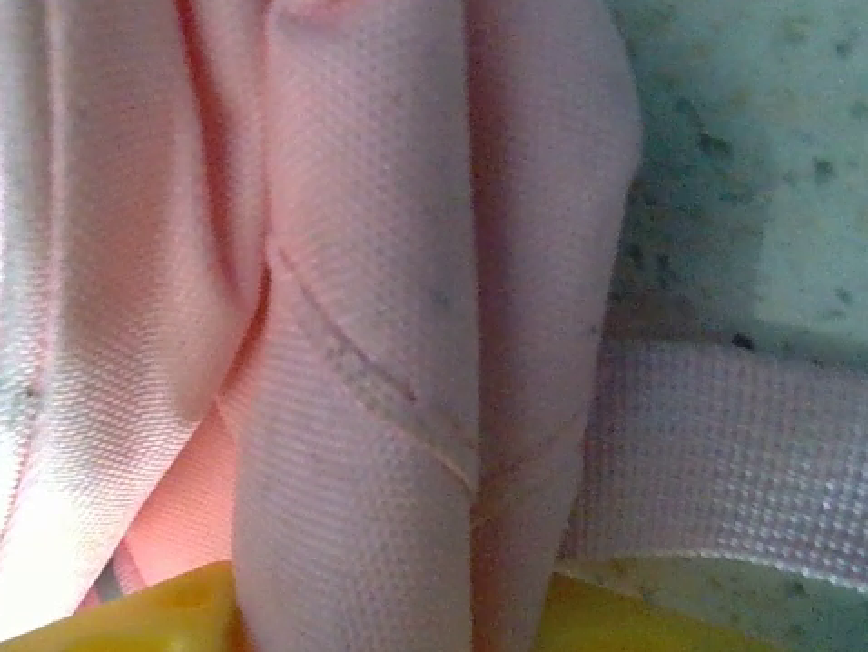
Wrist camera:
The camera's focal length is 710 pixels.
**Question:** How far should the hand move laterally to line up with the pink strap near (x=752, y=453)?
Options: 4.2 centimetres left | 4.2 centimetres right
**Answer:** 4.2 centimetres right

